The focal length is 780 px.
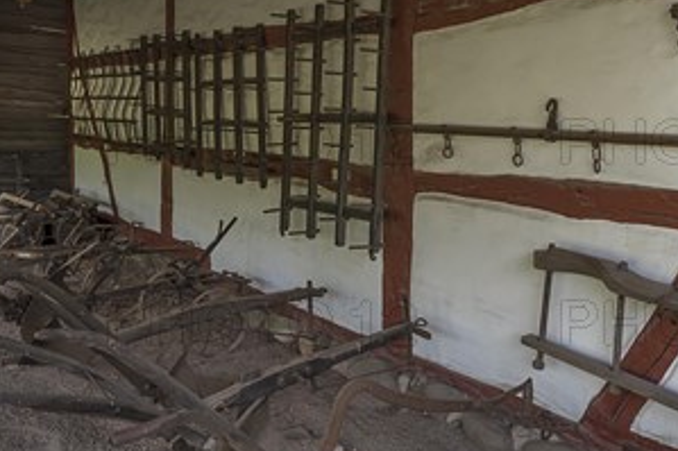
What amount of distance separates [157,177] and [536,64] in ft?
14.7

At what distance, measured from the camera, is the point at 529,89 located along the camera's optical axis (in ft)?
10.9

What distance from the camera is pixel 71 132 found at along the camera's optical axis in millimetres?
9055

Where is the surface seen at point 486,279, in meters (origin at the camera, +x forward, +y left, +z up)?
(3.64, -0.69, -0.25)

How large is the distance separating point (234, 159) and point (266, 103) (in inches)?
23.4

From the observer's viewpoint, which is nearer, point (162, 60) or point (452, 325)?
point (452, 325)

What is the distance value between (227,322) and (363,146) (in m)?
1.70

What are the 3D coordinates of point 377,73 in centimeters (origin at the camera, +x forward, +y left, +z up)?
(407, -20, 80)

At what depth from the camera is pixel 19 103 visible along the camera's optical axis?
28.9ft

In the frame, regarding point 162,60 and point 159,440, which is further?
point 162,60

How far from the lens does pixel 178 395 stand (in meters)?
2.50

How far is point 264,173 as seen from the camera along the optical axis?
5.04m

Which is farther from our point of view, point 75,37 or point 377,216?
point 75,37

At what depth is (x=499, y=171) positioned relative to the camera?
3530 mm

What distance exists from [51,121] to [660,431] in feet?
25.8

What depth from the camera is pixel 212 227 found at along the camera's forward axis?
20.0ft

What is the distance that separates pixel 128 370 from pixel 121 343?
29 centimetres

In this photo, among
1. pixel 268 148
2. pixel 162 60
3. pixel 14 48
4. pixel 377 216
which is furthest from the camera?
pixel 14 48

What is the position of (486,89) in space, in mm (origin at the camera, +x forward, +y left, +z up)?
(3534, -672, 624)

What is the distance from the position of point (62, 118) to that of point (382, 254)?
6045 mm

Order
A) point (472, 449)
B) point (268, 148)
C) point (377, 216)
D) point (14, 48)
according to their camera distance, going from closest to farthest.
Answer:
point (472, 449) → point (377, 216) → point (268, 148) → point (14, 48)

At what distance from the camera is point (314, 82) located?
4282 millimetres

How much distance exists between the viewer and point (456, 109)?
371 centimetres
